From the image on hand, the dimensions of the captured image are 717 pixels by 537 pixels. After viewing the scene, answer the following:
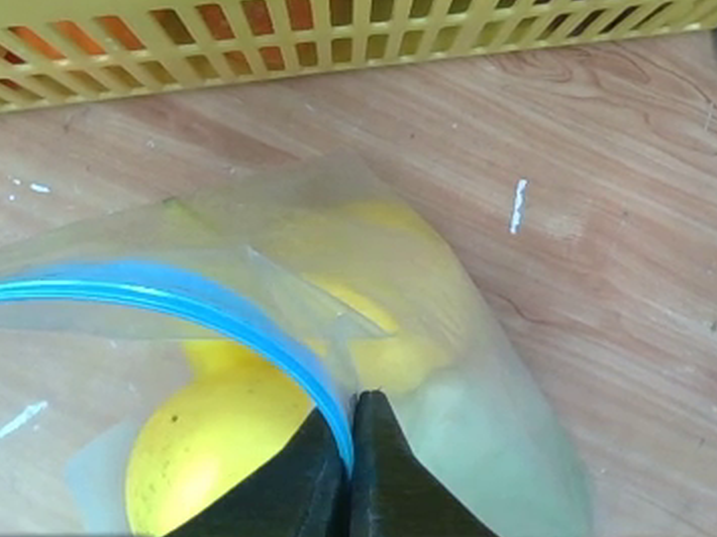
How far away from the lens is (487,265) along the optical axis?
36.3 centimetres

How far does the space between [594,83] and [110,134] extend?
22.8cm

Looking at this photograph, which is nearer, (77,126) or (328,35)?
(328,35)

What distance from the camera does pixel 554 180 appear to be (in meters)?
0.368

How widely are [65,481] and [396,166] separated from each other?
0.679ft

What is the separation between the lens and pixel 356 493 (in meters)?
0.096

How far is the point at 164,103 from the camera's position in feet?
1.221

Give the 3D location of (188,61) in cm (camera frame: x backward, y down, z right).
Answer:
(-32.1, -8.2, -6.8)

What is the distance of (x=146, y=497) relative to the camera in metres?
0.254

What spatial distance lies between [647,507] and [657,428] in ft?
0.119

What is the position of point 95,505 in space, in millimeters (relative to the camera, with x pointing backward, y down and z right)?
(-350, 106, -117)

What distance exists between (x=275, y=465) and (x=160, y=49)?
23.3cm

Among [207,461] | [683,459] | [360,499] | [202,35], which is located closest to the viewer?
[360,499]

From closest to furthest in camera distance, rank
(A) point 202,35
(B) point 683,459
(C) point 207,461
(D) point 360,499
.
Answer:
(D) point 360,499 < (C) point 207,461 < (A) point 202,35 < (B) point 683,459

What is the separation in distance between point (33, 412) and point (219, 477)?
150 mm

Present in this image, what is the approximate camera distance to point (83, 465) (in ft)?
1.155

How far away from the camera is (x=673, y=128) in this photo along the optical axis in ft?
1.216

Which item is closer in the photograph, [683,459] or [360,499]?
[360,499]

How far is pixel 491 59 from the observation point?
0.374m

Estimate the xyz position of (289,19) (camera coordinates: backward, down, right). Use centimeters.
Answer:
(-28.8, -8.9, -2.4)

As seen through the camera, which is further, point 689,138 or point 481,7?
point 689,138

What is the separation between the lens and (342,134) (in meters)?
0.370

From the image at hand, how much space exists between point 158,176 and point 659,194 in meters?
0.234
